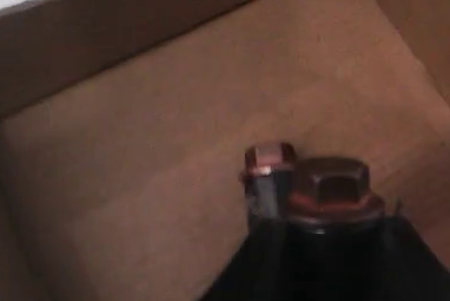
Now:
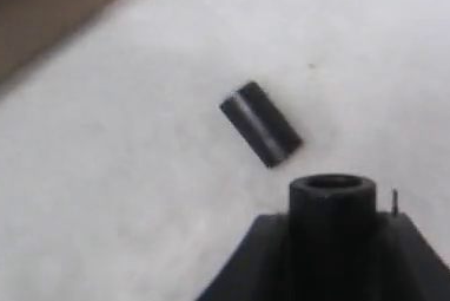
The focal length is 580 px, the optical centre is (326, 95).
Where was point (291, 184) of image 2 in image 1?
moved
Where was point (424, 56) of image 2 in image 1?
out of view
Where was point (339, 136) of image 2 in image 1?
out of view
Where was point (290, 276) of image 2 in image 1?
on the gripper
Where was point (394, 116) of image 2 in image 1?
out of view
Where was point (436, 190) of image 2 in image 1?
out of view
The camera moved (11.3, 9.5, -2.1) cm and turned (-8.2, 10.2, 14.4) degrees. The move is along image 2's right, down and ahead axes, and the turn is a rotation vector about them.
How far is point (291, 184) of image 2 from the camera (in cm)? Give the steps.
Same point in image 1: it moved, so can't triangulate
Depth ≈ 11.3 cm
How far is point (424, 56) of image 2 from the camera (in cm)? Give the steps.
Same point in image 1: out of view, so can't triangulate
Depth ≈ 25.4 cm
